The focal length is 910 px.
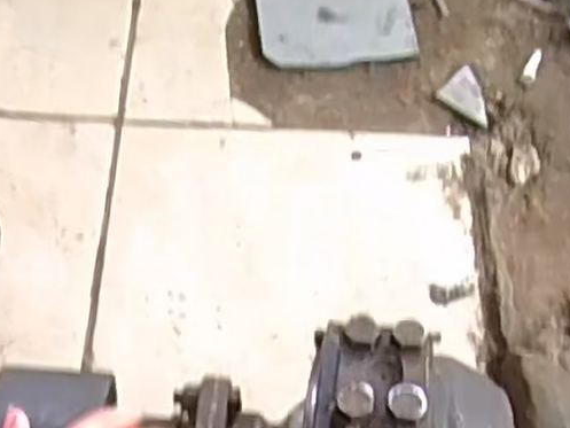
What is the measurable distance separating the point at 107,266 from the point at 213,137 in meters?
0.194

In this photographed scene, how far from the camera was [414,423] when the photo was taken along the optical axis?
431 millimetres

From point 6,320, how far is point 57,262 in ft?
0.262

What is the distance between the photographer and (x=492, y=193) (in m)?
0.989

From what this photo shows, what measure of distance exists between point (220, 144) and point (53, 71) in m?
0.219

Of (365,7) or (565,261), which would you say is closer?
(565,261)

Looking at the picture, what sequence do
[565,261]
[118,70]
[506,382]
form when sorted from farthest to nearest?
[118,70] → [565,261] → [506,382]

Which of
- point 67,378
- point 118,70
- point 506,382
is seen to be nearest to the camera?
point 67,378

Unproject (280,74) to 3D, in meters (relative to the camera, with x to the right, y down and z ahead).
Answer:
(-0.005, -0.164, 1.073)

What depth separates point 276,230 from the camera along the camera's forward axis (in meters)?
0.971

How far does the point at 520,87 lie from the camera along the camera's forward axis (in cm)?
107.0

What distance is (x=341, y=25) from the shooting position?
3.613ft

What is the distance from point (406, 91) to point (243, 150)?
0.682 feet

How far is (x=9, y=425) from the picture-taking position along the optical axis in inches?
18.48

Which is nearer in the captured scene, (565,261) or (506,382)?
(506,382)

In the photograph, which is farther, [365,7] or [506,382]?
[365,7]

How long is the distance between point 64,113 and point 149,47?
12.9 cm

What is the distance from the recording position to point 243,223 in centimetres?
97.2

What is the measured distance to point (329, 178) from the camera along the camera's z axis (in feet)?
3.285

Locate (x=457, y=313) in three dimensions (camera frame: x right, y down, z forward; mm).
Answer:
(175, 101, 918)

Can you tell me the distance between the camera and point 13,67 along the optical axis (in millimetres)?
1065

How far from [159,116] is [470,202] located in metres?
0.359

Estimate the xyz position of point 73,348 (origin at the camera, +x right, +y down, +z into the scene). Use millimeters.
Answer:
(-207, 132, 887)
